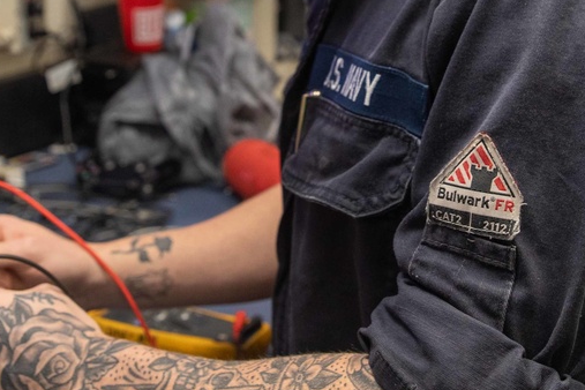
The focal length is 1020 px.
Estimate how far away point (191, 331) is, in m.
1.374
